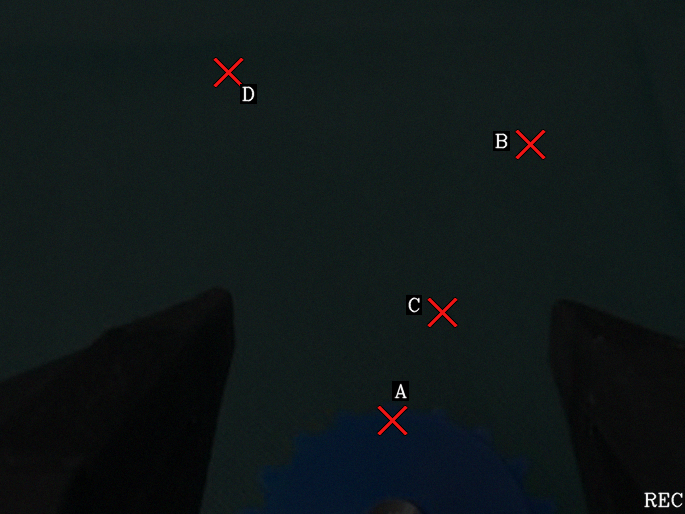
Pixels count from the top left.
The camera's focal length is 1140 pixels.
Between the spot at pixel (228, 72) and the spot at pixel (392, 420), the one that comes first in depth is the spot at pixel (392, 420).
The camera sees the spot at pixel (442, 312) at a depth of 273 millimeters.
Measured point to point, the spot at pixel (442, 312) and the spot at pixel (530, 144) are 56 millimeters apart.
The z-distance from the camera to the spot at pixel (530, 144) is 298 millimeters.
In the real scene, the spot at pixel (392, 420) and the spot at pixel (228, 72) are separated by 136 millimeters, point to point.
